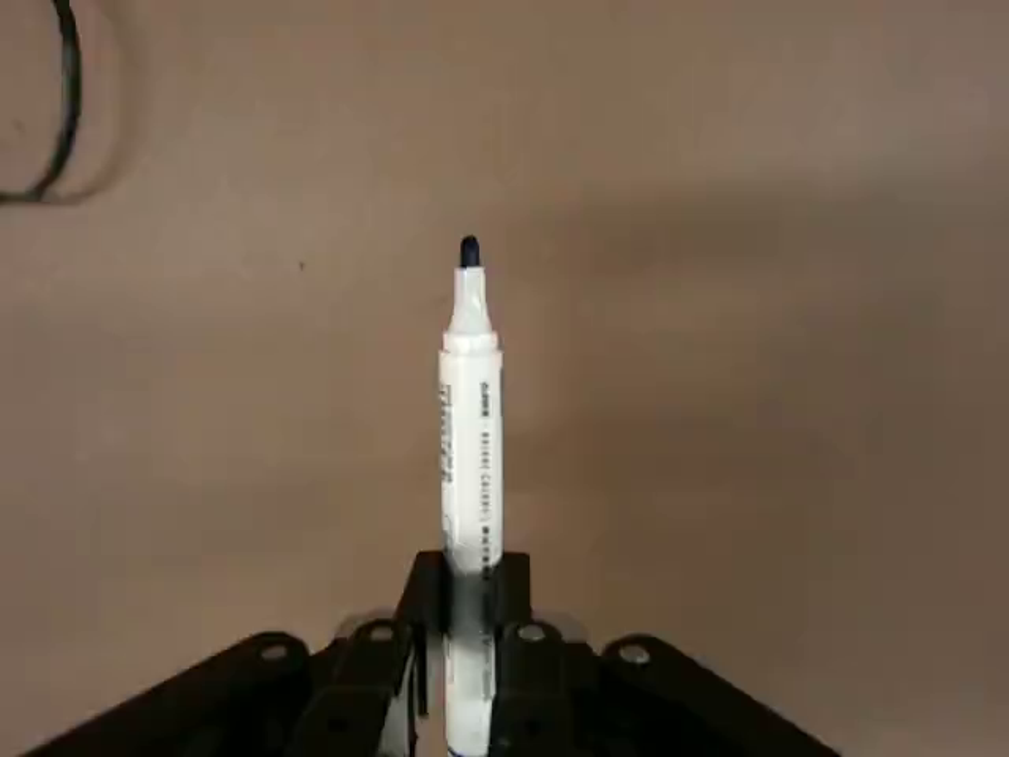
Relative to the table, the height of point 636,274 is 0.0 centimeters.
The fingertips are 10.1 centimeters off the table.
